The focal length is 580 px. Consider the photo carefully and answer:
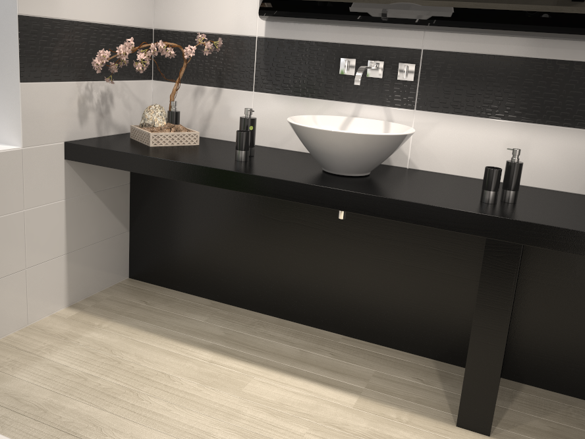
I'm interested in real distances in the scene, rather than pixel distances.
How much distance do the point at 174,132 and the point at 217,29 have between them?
0.62 metres

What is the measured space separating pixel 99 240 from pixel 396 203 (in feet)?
5.63

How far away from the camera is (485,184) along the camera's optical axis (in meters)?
2.19

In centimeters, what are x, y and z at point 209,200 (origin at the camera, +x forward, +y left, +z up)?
(307, 43, 10)

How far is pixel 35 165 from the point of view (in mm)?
2642

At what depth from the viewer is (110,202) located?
315 centimetres

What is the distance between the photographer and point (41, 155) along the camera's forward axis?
105 inches

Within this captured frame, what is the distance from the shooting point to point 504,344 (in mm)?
2122

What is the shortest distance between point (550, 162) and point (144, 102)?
6.95 feet

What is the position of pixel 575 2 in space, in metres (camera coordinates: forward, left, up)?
(2.13, -1.06, 0.82)

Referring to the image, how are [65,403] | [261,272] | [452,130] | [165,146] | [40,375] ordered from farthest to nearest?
1. [261,272]
2. [165,146]
3. [452,130]
4. [40,375]
5. [65,403]

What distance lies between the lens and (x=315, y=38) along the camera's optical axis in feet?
9.27

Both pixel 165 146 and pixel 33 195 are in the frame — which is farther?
pixel 165 146

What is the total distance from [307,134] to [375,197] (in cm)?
40

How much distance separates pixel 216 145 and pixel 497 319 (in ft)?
5.31

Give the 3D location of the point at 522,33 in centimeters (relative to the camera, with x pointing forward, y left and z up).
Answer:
(235, -95, 77)

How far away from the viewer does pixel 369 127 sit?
2.74 metres

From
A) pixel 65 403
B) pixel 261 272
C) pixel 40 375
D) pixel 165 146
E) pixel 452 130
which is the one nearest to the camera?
pixel 65 403

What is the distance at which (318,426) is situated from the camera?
222cm

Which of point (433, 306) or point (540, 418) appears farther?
point (433, 306)

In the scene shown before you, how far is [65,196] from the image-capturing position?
284 centimetres

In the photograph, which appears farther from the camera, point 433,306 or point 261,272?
point 261,272

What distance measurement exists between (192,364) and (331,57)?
1566 millimetres
